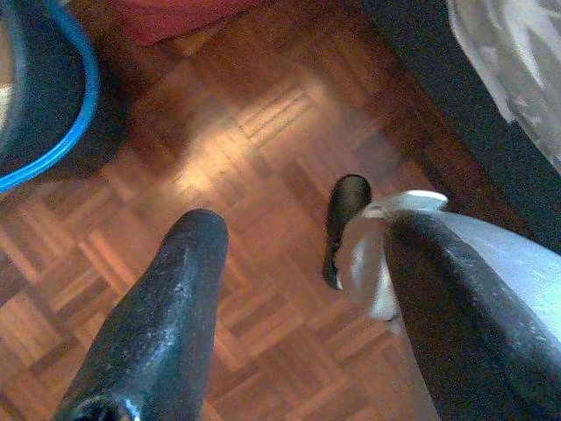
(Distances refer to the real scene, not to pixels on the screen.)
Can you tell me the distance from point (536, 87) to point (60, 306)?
2.627 ft

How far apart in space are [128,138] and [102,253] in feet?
0.714

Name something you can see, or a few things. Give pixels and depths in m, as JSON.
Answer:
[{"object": "wood floor", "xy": [237, 149], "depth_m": 0.623}]

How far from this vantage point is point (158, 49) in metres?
0.609

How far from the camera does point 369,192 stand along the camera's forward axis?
61.1cm

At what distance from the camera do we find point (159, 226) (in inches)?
25.34

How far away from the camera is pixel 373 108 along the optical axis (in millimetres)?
601

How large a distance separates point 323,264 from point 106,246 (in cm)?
39.7

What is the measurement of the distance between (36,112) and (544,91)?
0.493 meters

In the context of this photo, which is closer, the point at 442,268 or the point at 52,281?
the point at 442,268

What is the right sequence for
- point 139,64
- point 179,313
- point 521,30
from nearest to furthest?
point 179,313
point 521,30
point 139,64

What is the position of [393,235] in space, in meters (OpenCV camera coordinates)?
(0.030, 0.008, 0.101)

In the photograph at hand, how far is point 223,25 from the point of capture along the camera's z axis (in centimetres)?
59.8

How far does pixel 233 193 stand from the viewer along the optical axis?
63.1cm

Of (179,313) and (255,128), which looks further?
(255,128)

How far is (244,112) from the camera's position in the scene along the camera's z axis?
2.016 feet

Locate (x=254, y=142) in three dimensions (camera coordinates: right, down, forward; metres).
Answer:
(-0.055, -0.114, 0.620)

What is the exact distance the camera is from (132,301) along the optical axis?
0.061m
